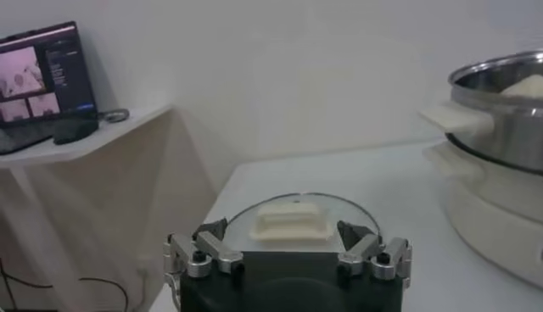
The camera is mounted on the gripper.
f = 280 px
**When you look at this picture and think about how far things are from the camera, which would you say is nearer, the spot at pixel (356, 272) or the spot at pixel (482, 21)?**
spot at pixel (356, 272)

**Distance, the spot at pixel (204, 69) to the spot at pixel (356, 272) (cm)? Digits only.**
69.1

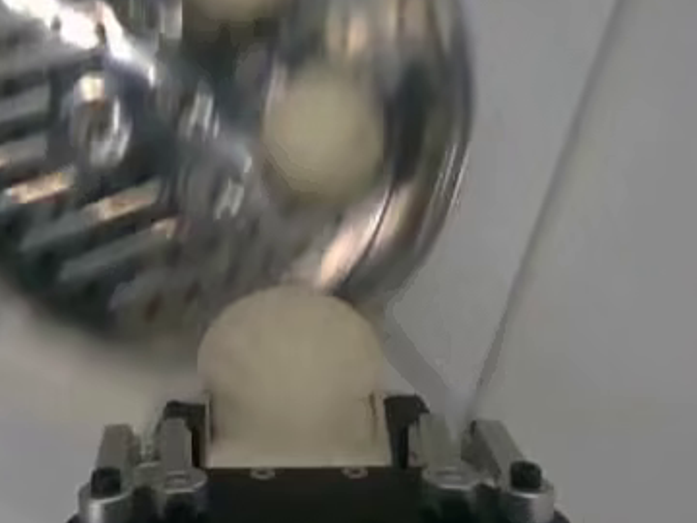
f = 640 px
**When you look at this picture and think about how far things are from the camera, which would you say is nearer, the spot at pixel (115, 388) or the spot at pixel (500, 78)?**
spot at pixel (115, 388)

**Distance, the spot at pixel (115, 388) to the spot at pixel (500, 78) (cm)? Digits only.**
45.1

